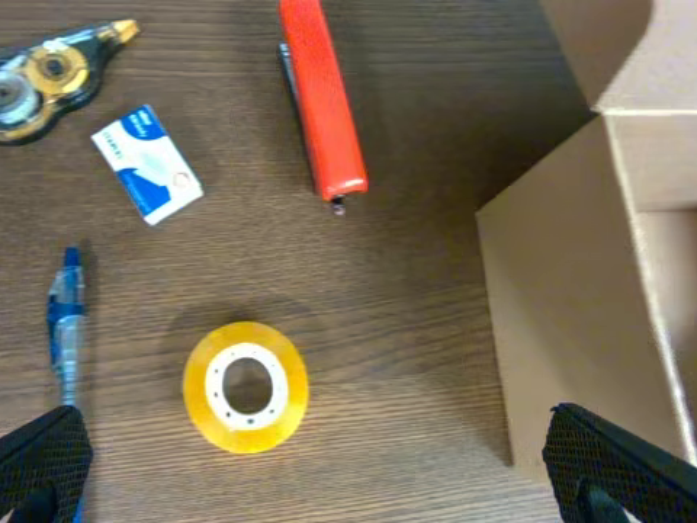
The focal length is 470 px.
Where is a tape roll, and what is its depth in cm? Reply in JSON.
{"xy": [243, 433], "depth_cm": 19.9}
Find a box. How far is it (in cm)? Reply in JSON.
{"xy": [633, 241], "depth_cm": 14.9}
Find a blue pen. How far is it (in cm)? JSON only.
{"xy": [66, 295], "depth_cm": 21.4}
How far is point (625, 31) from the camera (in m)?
0.142
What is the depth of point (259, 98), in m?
0.259
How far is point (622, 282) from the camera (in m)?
0.154
